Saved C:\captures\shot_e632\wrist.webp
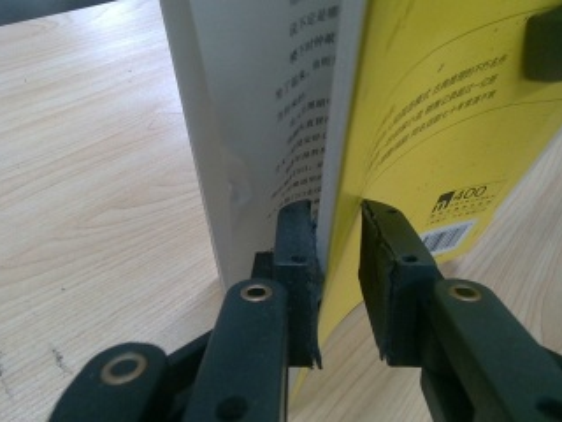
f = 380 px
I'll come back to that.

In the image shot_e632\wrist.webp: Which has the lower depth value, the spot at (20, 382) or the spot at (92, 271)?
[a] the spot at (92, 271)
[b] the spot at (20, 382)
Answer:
b
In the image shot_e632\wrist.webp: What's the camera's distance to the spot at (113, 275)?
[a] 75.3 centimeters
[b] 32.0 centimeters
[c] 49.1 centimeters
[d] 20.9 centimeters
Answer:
d
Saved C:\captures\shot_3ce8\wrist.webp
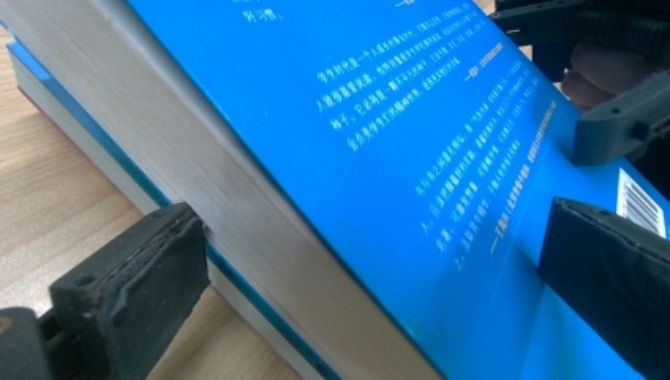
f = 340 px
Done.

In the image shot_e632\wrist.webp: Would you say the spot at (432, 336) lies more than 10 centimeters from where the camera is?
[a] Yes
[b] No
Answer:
b
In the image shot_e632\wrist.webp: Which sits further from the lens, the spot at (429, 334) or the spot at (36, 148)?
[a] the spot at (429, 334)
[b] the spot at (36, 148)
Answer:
b
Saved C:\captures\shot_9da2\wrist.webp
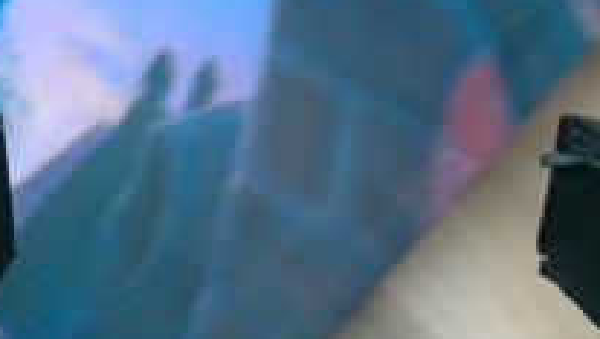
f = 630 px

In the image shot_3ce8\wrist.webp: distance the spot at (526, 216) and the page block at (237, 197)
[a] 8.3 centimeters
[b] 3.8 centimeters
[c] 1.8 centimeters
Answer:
a
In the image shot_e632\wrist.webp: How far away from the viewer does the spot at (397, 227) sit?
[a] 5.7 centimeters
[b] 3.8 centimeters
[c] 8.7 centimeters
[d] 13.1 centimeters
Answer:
c
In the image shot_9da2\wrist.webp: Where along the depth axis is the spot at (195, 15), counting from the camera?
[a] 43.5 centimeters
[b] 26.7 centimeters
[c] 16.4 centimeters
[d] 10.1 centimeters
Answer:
c
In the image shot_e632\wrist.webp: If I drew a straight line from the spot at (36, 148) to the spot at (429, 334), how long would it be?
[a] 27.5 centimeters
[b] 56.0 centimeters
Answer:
a
